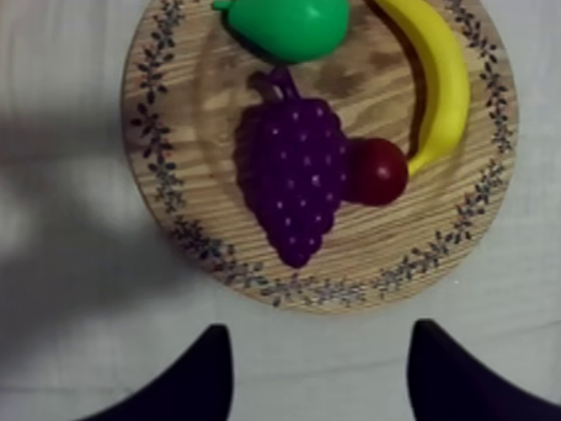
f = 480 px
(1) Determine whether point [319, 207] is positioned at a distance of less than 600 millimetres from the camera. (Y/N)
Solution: Y
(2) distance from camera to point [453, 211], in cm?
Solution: 37.6 centimetres
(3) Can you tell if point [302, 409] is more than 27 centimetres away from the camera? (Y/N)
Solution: Y
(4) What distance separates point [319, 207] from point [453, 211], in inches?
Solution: 5.0 inches
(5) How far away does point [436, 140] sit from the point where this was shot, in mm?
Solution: 352 millimetres
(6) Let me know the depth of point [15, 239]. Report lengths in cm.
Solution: 33.2 centimetres
